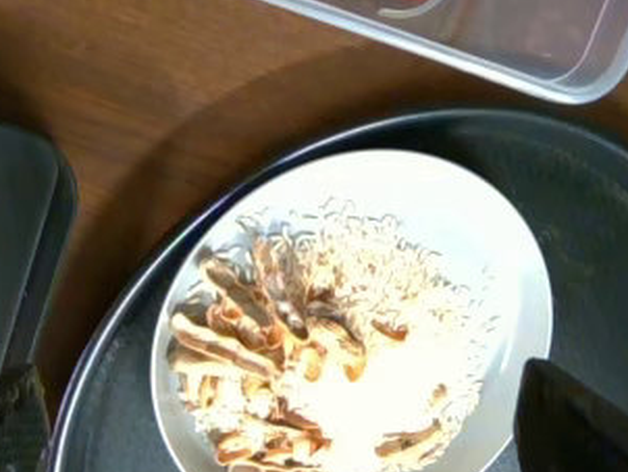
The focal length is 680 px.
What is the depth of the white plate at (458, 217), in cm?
32.1
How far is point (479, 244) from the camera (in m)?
0.318
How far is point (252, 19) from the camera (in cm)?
28.1
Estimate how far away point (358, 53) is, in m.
0.294
